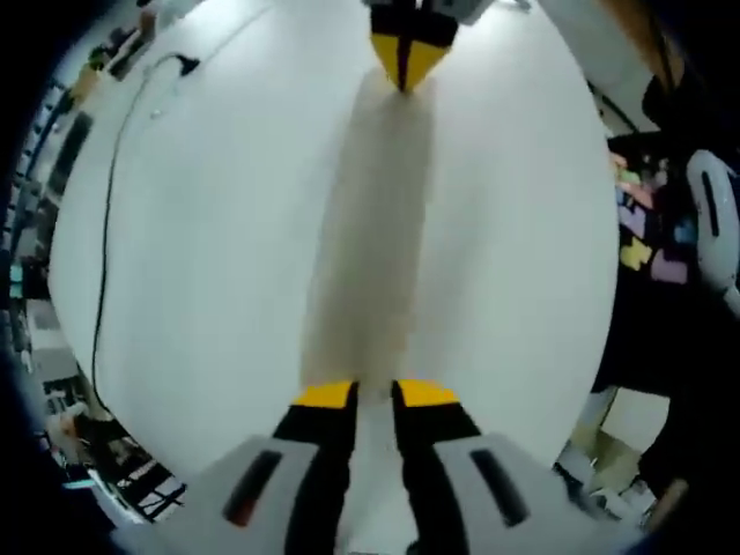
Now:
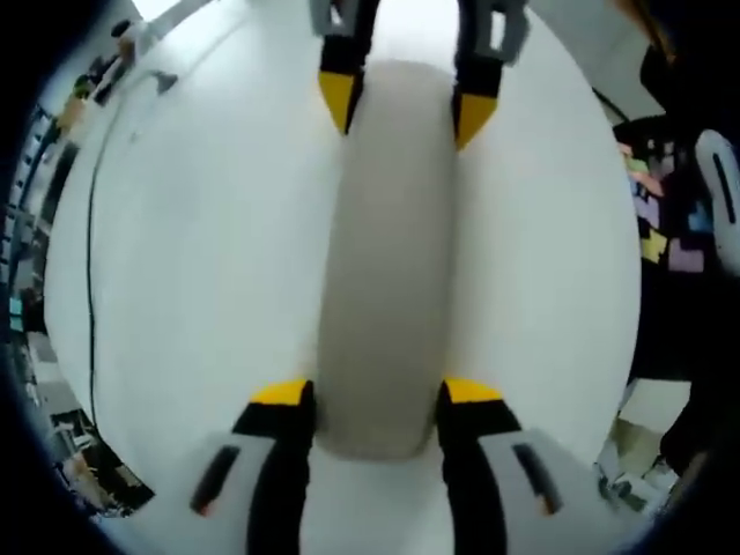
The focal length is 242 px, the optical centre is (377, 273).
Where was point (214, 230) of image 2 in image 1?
[229, 202]
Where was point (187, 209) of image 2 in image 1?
[206, 183]
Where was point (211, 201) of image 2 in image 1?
[227, 178]
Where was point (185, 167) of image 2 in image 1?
[206, 146]
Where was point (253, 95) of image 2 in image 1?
[269, 88]
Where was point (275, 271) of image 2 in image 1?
[276, 237]
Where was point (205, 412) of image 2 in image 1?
[202, 356]
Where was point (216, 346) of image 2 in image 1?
[221, 296]
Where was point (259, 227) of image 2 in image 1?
[267, 201]
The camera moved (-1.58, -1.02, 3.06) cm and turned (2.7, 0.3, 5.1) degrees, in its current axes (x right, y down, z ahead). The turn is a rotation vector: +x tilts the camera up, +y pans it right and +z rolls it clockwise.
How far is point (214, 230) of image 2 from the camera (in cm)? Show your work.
Same point in image 1: (229, 202)
Lens distortion: too large to triangulate
Depth: about 13.1 cm
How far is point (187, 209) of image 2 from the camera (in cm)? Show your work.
Same point in image 1: (206, 183)
Lens distortion: too large to triangulate
Depth: about 13.4 cm
